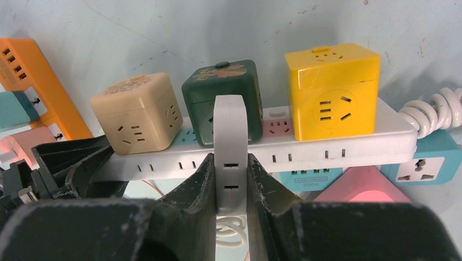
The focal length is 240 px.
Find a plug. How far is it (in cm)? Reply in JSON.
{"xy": [135, 107], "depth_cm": 19.3}
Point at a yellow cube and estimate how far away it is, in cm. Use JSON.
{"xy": [334, 72], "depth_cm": 16.0}
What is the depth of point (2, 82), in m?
0.28
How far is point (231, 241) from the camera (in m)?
0.30
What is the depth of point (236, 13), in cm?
24.7
